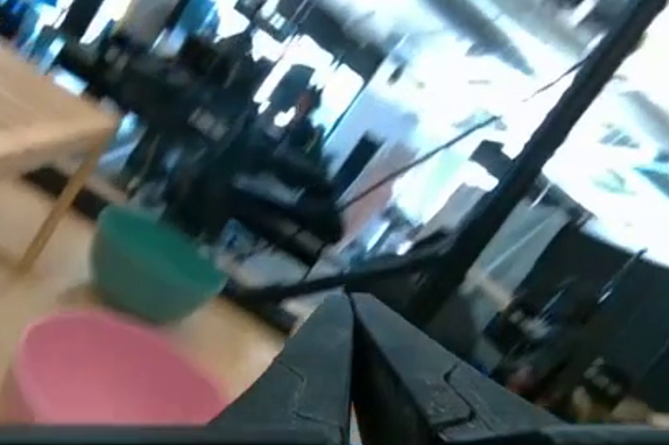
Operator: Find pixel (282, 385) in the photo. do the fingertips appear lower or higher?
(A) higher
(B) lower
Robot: A
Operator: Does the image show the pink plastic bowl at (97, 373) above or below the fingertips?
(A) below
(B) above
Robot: A
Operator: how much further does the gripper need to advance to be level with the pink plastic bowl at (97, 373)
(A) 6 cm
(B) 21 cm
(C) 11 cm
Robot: B
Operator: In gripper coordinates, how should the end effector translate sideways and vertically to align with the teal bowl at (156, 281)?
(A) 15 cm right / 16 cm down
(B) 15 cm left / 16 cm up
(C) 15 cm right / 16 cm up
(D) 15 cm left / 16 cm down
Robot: D
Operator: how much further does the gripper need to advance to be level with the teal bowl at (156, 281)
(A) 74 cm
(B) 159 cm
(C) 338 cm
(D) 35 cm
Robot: D
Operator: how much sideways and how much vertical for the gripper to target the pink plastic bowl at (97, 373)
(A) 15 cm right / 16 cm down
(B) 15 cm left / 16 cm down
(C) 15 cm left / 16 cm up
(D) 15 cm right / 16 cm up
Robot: B
